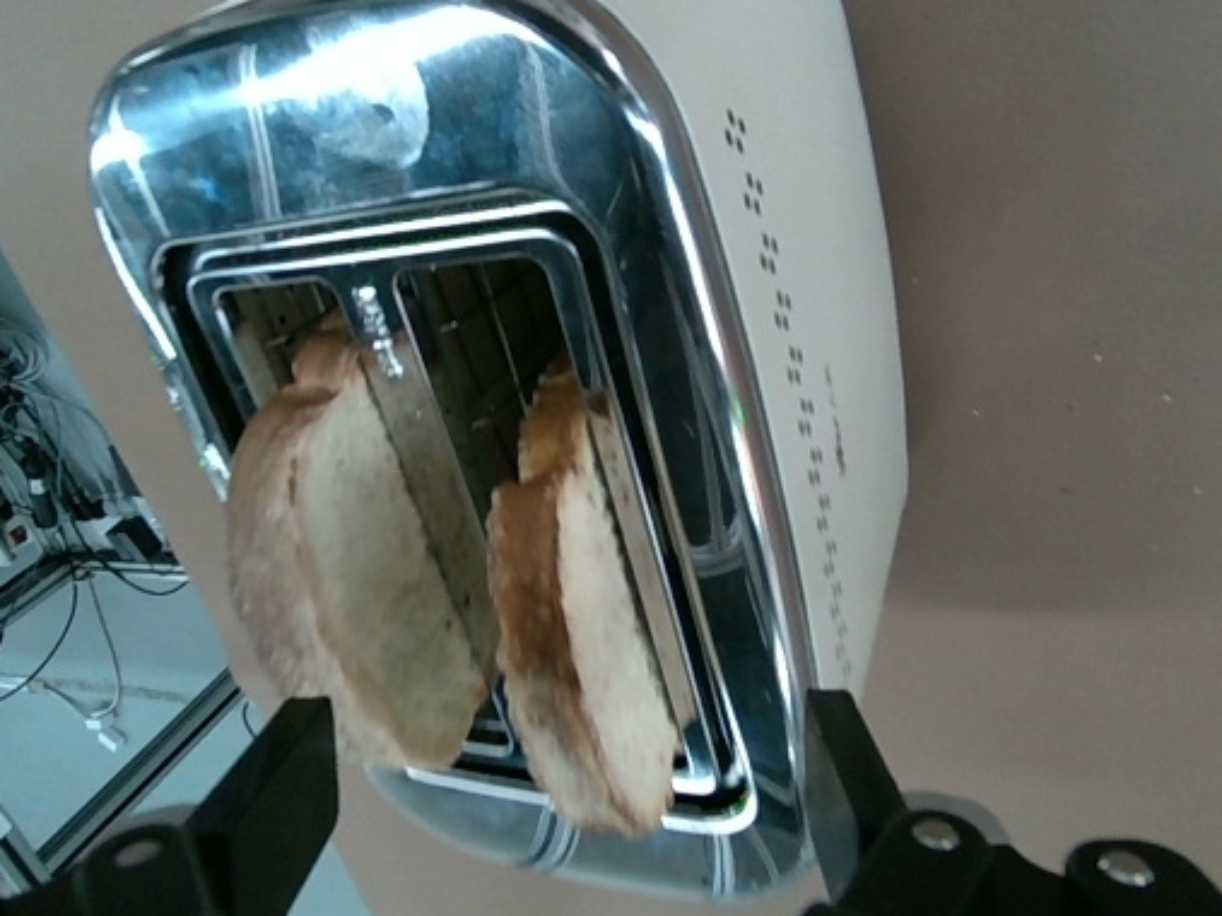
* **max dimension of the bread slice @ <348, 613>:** 8.8 centimeters
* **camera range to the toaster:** 16.5 centimeters
